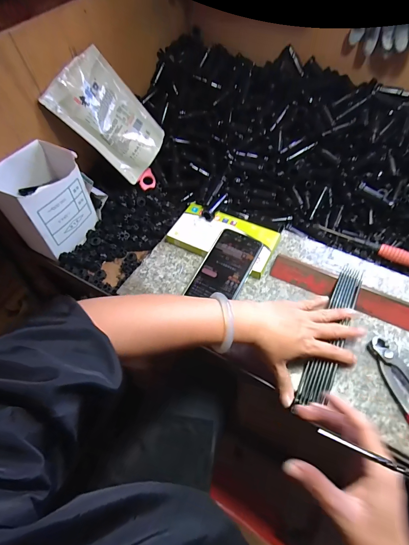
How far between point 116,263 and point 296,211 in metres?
0.354

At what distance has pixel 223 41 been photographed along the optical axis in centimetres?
70.9

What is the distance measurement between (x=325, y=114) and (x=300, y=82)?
11.0cm

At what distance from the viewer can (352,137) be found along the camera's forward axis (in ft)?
1.839

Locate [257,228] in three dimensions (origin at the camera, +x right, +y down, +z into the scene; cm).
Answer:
(9.5, -7.9, 53.5)

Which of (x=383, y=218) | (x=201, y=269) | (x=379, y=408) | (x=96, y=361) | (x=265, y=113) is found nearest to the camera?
(x=96, y=361)

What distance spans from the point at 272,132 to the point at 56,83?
1.263ft

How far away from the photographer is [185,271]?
0.505m

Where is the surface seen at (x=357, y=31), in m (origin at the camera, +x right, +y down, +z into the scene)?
(0.288, -0.454, 0.563)

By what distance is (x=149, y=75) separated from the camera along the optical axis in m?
0.672

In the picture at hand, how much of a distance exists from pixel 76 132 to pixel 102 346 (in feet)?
1.427

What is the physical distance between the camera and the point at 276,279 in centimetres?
49.2

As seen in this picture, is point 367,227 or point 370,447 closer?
point 370,447

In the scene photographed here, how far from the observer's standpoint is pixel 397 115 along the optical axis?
575 millimetres

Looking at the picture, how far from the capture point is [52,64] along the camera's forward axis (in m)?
0.472

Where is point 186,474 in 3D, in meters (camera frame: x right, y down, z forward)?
(-0.029, 0.323, 0.478)

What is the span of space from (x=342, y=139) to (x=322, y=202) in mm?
125

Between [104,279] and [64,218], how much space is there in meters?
0.123

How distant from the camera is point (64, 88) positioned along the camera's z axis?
19.33 inches

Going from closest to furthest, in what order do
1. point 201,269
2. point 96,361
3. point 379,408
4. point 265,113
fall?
point 96,361 < point 379,408 < point 201,269 < point 265,113

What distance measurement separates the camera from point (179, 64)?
68.9 cm

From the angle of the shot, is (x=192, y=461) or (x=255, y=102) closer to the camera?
(x=192, y=461)
